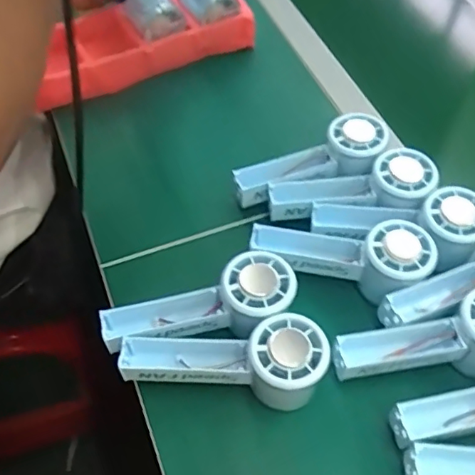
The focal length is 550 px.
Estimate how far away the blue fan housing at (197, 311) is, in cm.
42.7
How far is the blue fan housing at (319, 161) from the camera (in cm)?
51.8
